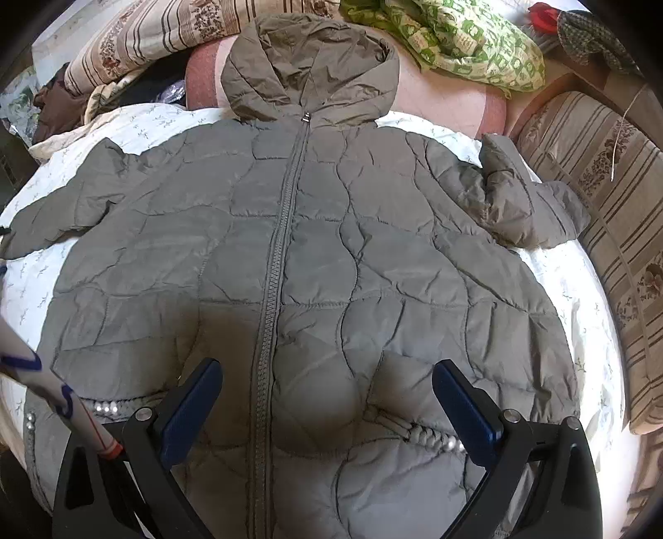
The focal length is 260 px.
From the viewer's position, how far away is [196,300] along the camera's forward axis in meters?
0.165

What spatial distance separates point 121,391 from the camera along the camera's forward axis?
11.8cm

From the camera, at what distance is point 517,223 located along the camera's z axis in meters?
0.216

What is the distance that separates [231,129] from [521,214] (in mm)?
394

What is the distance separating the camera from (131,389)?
121 millimetres

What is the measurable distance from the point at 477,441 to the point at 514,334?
0.139 metres

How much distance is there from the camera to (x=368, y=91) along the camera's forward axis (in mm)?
309

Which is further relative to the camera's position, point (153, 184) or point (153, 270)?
point (153, 184)

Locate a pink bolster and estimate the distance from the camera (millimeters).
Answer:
(448, 103), 419 millimeters

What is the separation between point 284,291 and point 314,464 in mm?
115

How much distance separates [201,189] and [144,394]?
0.672 ft

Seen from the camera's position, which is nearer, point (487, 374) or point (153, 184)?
point (487, 374)

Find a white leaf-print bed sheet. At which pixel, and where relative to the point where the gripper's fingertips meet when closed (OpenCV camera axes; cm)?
(137, 124), offset (-42.2, -39.7, 22.8)

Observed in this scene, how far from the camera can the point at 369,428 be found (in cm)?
12.7

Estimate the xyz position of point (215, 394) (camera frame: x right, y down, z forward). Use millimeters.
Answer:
(-48, 46, 95)

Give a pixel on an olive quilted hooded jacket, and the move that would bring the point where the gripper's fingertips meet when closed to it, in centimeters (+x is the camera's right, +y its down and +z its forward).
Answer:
[323,257], offset (-0.4, -5.9, 6.7)

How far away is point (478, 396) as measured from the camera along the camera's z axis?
0.075 meters

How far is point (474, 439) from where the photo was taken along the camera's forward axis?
6.4 cm

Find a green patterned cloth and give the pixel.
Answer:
[468,37]

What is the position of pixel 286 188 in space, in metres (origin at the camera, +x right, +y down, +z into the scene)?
(-0.041, -0.101, 0.245)

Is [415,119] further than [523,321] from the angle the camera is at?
Yes

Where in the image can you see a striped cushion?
(622,216)
